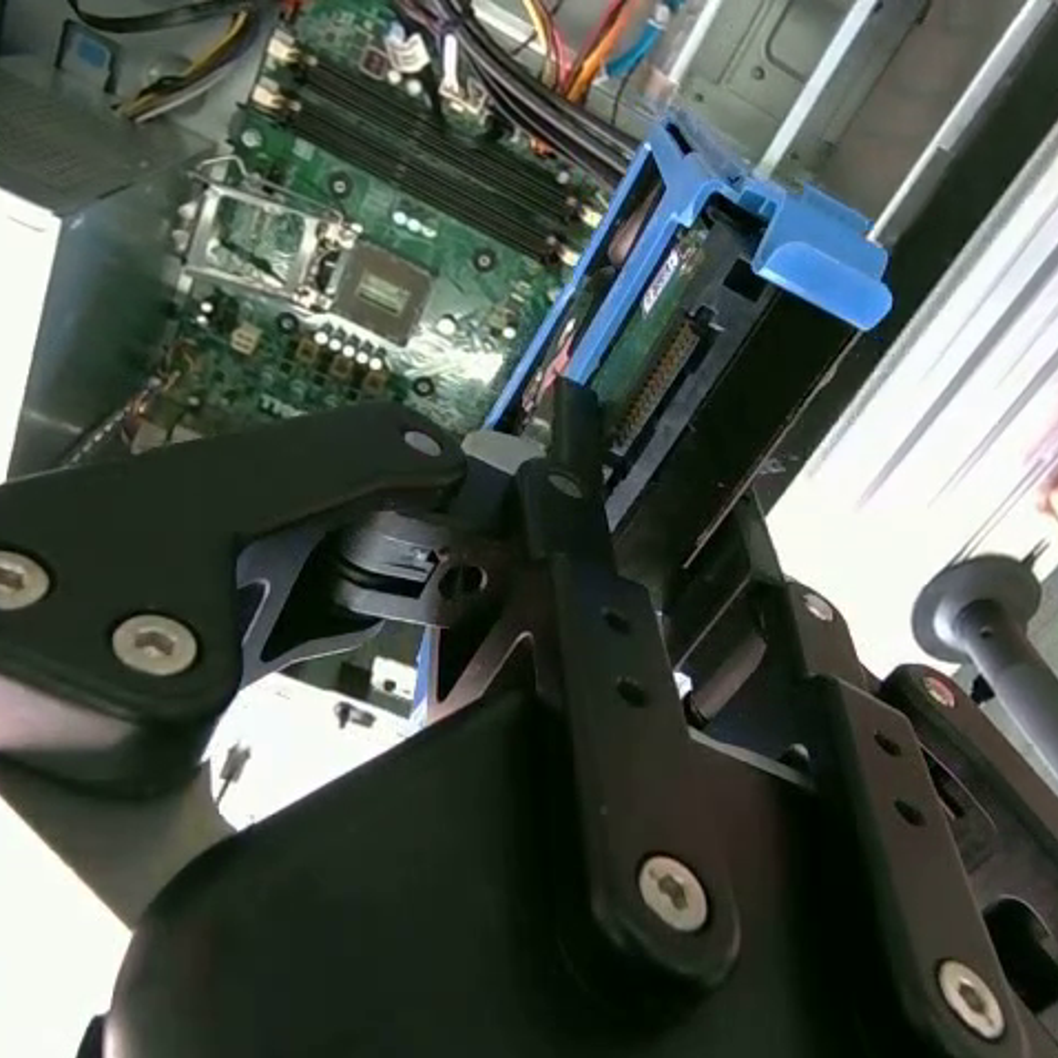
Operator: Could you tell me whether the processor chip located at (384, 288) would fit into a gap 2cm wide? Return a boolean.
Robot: False
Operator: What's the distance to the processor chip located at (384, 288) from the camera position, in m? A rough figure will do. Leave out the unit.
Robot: 0.43
